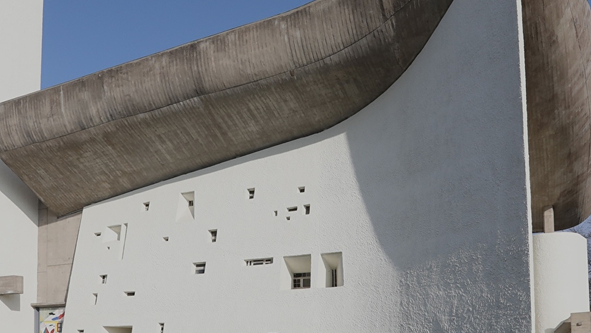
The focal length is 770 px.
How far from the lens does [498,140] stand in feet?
43.1

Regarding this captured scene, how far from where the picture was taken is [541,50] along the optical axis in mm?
14972

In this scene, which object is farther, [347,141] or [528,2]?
[347,141]

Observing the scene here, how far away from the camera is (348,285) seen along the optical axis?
1576cm

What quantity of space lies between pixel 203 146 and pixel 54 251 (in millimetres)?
6406

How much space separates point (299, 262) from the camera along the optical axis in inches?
675

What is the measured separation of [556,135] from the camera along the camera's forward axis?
17.9m

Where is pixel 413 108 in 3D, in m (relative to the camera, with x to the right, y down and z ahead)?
(2.30, -1.14, 15.22)

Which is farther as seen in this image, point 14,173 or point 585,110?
point 14,173

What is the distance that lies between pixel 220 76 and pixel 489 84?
6.25 m

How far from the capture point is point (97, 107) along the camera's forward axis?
18.9 metres

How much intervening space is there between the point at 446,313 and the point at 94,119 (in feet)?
32.9

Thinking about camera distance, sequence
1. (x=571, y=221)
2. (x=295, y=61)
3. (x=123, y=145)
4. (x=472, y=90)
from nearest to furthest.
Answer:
(x=472, y=90) → (x=295, y=61) → (x=123, y=145) → (x=571, y=221)

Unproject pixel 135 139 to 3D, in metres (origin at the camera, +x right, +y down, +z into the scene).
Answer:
(-3.99, -0.68, 19.12)

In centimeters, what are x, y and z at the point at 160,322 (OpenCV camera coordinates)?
(-328, 379, 1883)

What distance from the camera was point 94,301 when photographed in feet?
67.2

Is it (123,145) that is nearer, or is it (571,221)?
(123,145)

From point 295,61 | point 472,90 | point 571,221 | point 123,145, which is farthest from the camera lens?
point 571,221

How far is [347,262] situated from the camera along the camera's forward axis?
1590 cm

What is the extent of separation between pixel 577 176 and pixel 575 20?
665cm

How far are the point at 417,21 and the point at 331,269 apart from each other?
18.4ft

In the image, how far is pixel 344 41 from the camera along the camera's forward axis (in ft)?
51.1

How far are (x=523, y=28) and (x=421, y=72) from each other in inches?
80.2
